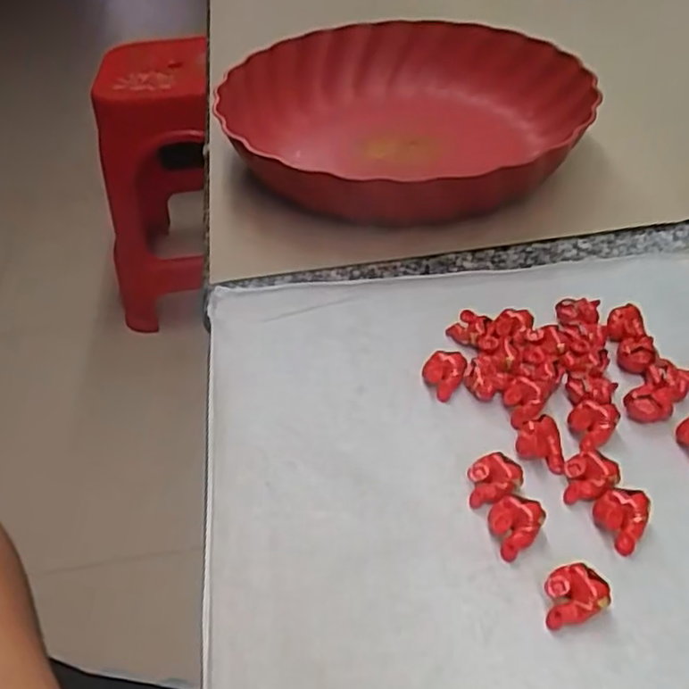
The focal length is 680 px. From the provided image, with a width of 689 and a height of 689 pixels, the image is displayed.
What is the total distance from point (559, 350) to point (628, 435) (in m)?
0.050

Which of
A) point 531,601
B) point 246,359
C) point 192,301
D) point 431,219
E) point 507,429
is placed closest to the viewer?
point 531,601

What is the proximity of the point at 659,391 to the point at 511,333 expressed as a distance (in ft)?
0.234

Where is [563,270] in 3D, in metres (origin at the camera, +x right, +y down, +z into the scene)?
(0.119, -0.040, 0.370)

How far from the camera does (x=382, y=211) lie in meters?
0.397

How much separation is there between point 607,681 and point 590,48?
0.874 meters

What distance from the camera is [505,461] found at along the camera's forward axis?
10.72 inches

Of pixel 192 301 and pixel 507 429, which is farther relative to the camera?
pixel 192 301

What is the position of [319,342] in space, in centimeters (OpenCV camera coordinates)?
(-1.2, -0.1, 34.4)

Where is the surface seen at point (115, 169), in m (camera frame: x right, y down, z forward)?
(-0.440, -0.337, 1.305)

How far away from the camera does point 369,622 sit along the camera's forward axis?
23.7cm

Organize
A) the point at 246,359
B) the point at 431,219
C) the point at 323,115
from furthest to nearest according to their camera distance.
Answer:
the point at 323,115 > the point at 431,219 > the point at 246,359

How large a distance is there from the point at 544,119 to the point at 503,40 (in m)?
0.087

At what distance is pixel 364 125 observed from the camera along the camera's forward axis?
537 mm

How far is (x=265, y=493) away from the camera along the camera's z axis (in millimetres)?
277

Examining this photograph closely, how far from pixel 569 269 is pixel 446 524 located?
0.568 ft

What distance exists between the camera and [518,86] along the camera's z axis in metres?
0.514

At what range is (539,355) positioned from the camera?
1.052 feet

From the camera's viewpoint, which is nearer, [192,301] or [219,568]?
[219,568]

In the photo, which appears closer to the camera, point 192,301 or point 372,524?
point 372,524

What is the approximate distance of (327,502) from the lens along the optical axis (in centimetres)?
27.3

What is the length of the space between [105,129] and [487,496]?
117.4 cm

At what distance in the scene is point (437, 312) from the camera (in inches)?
13.80
